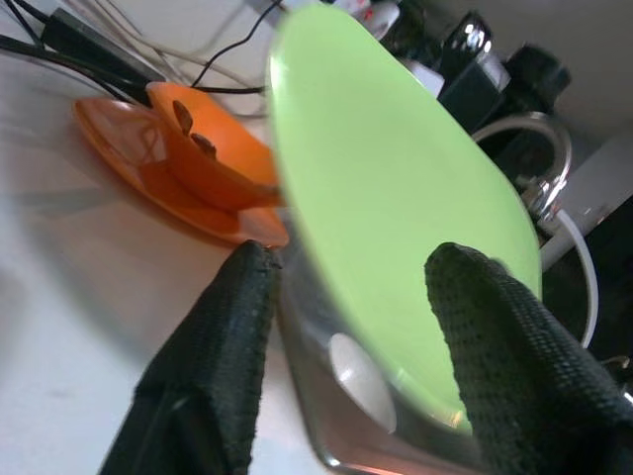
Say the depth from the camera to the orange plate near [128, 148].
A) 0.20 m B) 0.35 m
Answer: B)
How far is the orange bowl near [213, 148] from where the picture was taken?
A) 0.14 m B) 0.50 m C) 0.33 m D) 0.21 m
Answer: C)
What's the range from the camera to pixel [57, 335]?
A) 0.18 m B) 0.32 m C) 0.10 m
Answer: A)
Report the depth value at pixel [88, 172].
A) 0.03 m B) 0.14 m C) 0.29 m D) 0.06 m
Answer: C)
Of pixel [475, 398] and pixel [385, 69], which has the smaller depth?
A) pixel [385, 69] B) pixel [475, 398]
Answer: B)
